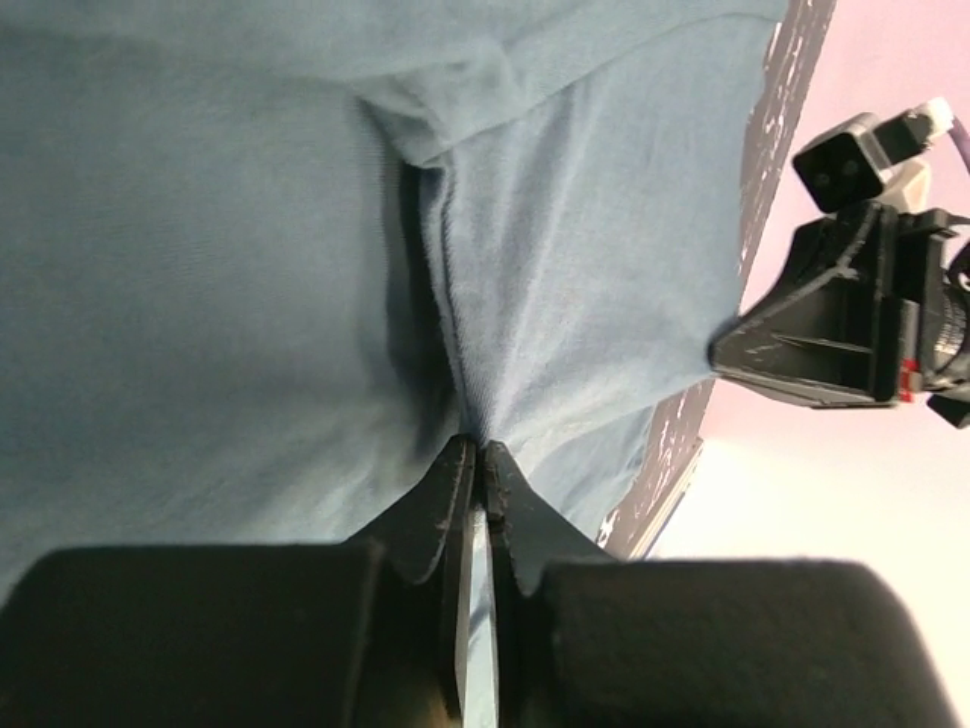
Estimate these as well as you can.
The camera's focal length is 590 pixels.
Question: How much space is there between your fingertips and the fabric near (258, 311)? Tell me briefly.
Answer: 6.5 centimetres from the fingertips.

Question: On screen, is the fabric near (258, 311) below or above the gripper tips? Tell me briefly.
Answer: In the 2D image, the fabric near (258, 311) is above the gripper tips.

